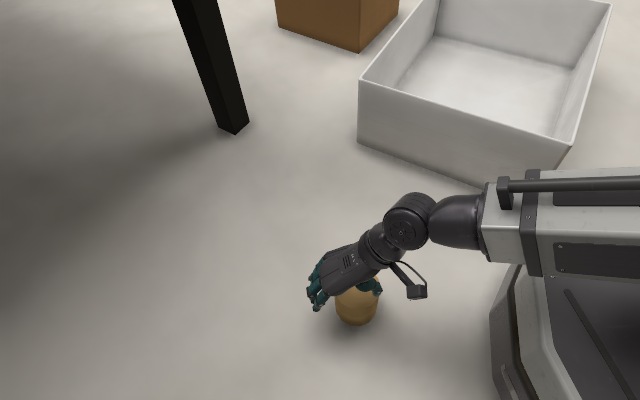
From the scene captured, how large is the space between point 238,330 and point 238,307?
0.05m

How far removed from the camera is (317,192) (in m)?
1.00

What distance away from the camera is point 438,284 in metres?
0.84

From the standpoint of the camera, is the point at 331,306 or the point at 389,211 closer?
the point at 389,211

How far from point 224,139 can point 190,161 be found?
11.9cm

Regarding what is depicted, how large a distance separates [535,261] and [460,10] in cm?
109.7

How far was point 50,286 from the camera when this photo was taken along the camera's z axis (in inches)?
34.86

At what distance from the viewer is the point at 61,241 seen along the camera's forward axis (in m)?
0.96

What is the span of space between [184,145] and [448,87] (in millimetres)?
828

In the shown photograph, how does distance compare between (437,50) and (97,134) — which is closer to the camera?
(97,134)

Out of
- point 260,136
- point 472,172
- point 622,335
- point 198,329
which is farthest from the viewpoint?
point 260,136

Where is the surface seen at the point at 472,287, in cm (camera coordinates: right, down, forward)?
(33.0, 18.9, 83.0)

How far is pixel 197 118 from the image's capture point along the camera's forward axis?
3.915ft

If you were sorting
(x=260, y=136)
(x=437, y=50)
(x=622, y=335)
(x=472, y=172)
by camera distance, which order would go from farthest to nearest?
(x=437, y=50) → (x=260, y=136) → (x=472, y=172) → (x=622, y=335)

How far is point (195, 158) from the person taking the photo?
1.09 meters

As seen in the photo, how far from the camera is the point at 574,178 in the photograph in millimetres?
390

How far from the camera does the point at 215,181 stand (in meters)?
1.04

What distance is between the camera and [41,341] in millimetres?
812

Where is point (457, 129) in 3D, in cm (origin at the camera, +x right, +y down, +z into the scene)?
(31.3, -16.1, 87.4)

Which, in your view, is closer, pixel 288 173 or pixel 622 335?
pixel 622 335

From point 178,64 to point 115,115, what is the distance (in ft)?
0.97

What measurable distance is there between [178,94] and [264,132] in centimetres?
35.9

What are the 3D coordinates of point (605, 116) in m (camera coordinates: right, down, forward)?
(0.822, -0.241, 1.104)
